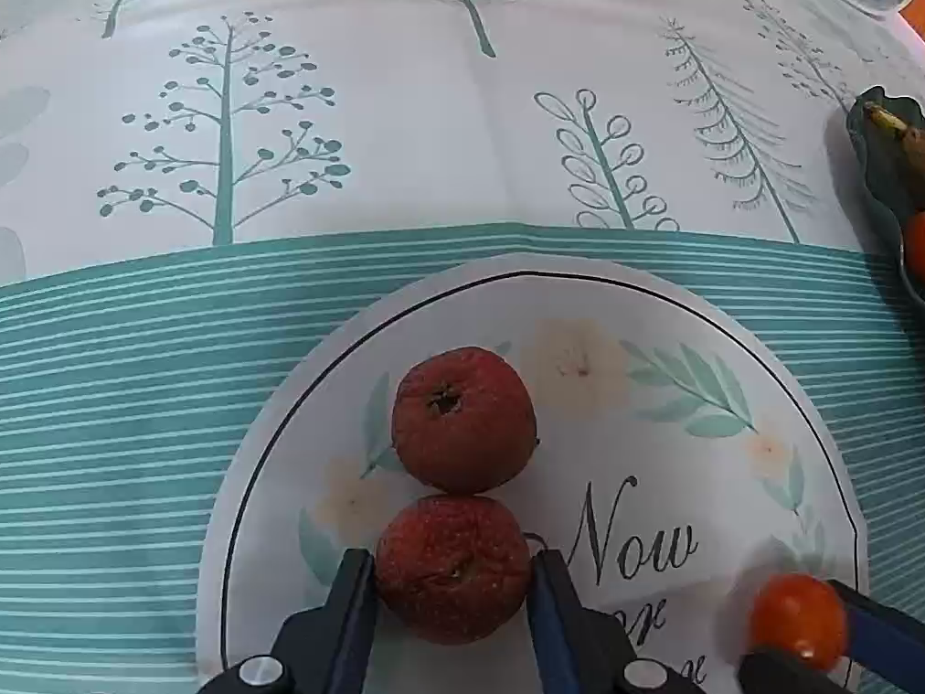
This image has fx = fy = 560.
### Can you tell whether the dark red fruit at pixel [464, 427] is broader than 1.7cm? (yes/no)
Yes.

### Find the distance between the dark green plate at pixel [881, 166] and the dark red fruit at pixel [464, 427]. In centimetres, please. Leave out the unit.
23.6

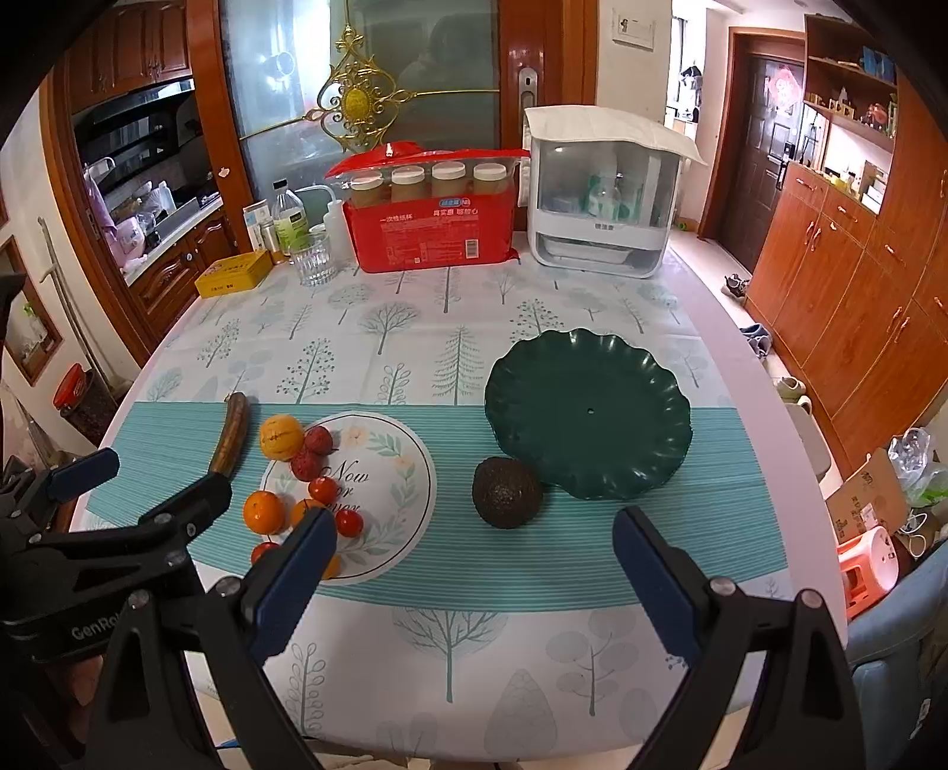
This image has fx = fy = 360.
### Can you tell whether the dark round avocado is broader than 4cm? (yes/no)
Yes.

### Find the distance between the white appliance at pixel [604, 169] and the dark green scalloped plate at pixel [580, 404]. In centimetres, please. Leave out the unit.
40.4

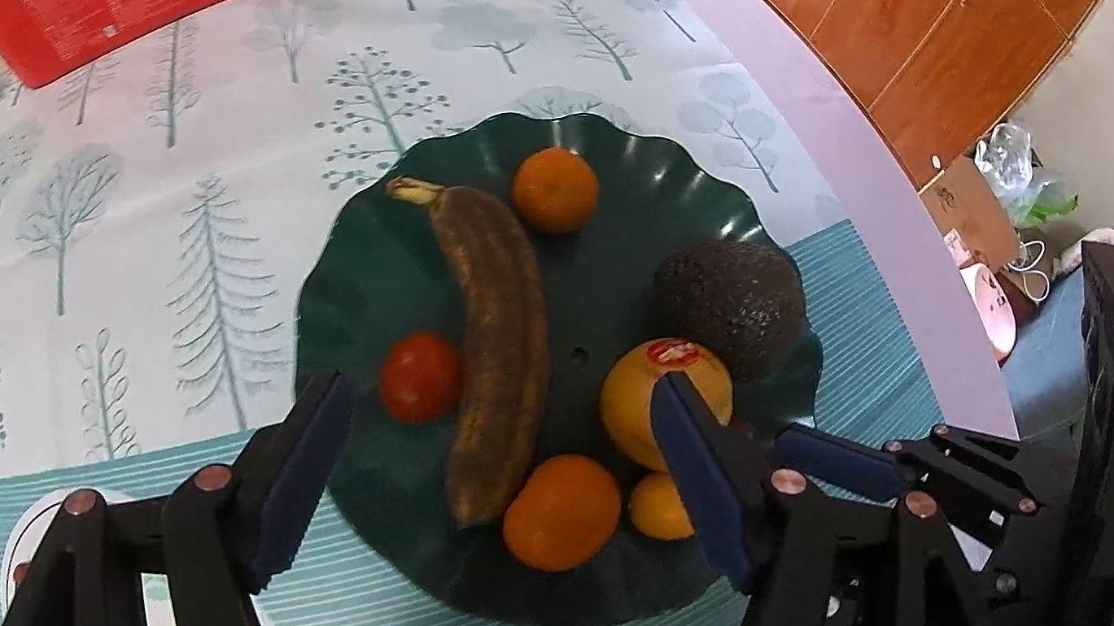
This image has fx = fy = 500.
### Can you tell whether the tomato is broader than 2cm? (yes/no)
Yes.

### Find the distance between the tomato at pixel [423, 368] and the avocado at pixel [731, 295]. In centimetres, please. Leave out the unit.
12.5

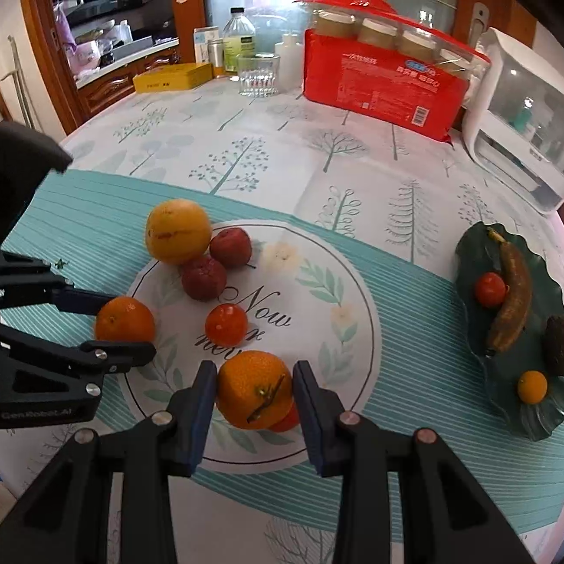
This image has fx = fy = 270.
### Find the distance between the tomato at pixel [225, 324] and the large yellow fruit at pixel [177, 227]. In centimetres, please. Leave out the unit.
7.4

